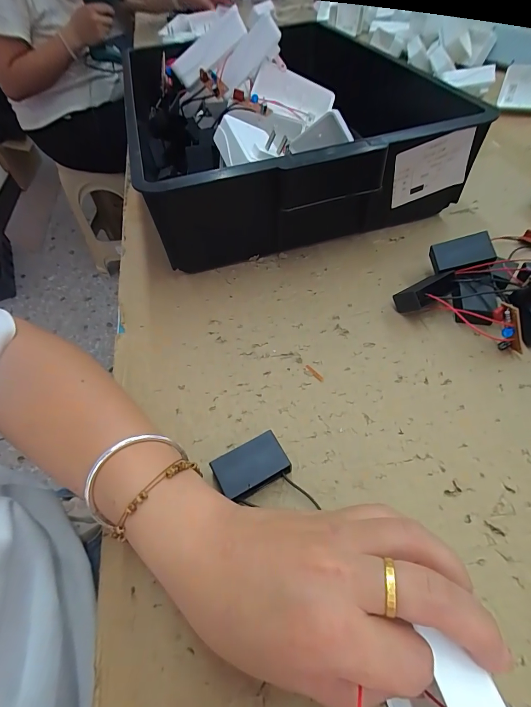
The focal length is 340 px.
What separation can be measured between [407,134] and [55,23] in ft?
4.013

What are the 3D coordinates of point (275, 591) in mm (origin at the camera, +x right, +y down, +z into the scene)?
(4, 95, 136)

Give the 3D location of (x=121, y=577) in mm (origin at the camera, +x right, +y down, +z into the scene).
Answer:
(-87, 135, 207)

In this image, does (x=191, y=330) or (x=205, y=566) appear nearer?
(x=205, y=566)

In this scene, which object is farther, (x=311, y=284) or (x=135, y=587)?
(x=311, y=284)

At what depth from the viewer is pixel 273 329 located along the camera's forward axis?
12.37 inches

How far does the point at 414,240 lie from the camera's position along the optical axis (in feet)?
1.266

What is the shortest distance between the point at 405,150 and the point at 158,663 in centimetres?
42.1

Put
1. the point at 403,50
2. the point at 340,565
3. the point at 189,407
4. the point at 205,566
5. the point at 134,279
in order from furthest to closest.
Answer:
the point at 403,50 > the point at 134,279 > the point at 189,407 > the point at 205,566 > the point at 340,565

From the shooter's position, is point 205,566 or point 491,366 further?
point 491,366

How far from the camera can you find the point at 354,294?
0.333 meters

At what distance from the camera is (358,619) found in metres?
0.126

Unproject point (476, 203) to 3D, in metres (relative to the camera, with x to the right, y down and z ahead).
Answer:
(0.254, -0.181, 0.412)

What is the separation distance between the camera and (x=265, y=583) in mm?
141

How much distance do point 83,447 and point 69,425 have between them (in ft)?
0.059

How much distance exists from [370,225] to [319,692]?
0.396 m

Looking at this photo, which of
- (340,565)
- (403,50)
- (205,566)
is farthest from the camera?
(403,50)

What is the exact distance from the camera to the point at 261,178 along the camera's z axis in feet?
0.946

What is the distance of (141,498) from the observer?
178 millimetres

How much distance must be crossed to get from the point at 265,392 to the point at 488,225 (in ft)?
1.127

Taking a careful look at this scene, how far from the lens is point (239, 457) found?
0.751ft

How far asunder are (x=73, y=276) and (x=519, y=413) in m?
1.881

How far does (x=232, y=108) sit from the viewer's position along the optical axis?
14.34 inches
